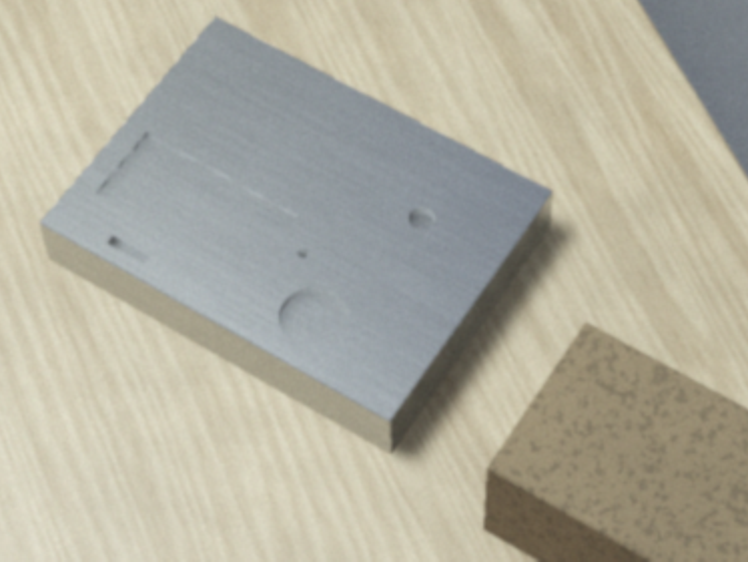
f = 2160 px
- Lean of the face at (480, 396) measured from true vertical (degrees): 90 deg
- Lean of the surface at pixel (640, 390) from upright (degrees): 90 deg
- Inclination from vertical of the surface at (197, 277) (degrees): 90 deg
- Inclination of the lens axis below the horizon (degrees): 60 deg
